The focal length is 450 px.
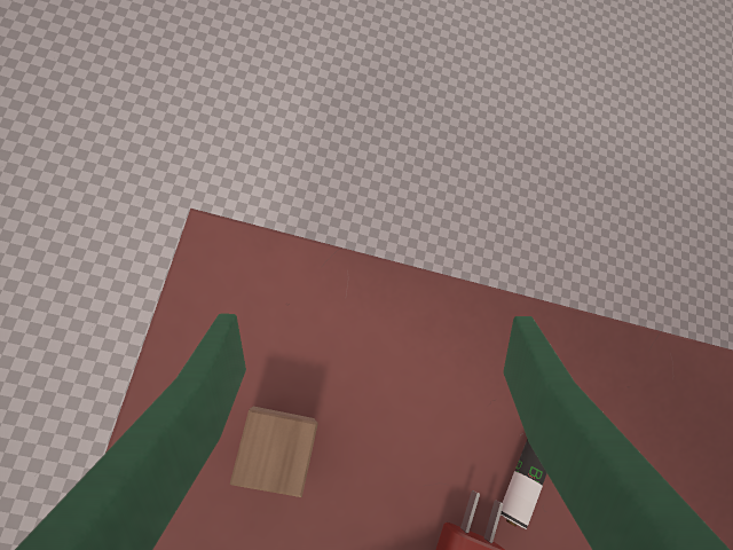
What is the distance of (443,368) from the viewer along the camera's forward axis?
242 mm

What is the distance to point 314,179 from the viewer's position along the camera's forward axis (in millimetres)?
1186

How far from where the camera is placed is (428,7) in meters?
1.390

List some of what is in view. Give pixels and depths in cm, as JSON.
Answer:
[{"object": "battery", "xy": [523, 488], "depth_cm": 22.1}, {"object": "cube", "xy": [274, 452], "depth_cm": 18.9}]

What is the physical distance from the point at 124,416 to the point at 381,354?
0.127 metres

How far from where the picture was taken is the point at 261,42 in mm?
1256

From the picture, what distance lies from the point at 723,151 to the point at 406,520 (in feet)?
5.802

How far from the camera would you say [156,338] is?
0.722 feet

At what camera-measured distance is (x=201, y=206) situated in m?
1.115

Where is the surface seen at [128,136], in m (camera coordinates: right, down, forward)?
(-0.596, -0.346, 1.125)

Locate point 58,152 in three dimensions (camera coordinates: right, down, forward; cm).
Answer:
(-74.4, -29.5, 108.5)

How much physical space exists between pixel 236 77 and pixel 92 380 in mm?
840

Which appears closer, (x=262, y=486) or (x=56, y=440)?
(x=262, y=486)

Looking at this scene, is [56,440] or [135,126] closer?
[56,440]

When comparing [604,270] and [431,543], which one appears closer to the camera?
[431,543]

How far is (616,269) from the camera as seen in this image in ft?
4.217

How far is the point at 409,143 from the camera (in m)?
1.263

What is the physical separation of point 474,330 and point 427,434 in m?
0.062
